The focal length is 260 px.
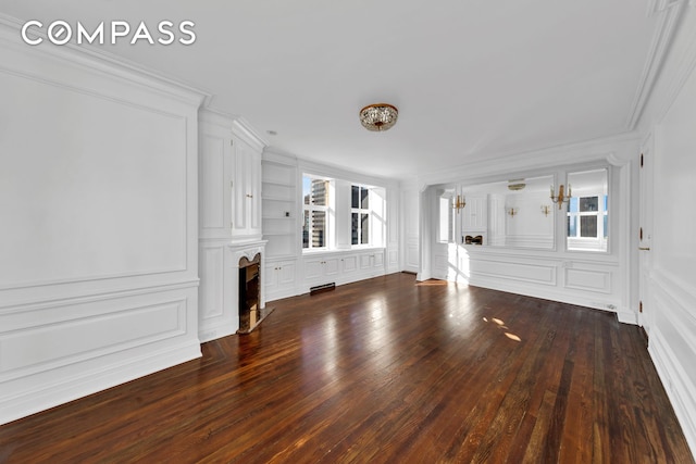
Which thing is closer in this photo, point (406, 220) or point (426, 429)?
point (426, 429)

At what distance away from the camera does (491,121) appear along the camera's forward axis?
10.1ft

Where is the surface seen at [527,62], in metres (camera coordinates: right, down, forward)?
(1.39, -1.31, 1.99)

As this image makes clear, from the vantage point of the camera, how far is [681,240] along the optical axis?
182 cm

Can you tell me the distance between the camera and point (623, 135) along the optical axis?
348cm

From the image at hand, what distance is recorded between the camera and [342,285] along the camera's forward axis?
5664mm

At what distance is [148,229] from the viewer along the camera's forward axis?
2.25m

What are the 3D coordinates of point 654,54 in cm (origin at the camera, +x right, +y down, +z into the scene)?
(223, -129, 188)

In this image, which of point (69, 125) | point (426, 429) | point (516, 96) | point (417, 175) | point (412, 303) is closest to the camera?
point (426, 429)

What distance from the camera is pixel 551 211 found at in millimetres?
4457

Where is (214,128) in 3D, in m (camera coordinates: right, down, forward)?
(-1.49, -1.16, 2.88)

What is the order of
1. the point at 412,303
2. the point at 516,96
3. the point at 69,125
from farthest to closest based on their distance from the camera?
the point at 412,303
the point at 516,96
the point at 69,125

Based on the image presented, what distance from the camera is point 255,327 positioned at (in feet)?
10.6

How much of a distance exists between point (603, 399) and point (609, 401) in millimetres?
34

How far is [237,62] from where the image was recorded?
6.78 feet

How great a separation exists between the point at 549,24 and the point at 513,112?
1355 millimetres

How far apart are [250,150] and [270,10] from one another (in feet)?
7.56

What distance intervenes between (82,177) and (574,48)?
12.2 ft

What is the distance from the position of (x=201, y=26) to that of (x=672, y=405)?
4126 mm

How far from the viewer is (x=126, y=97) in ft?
7.02

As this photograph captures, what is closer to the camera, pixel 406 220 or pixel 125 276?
pixel 125 276

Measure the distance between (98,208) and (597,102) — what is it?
15.5 feet

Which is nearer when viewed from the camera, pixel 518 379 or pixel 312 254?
pixel 518 379
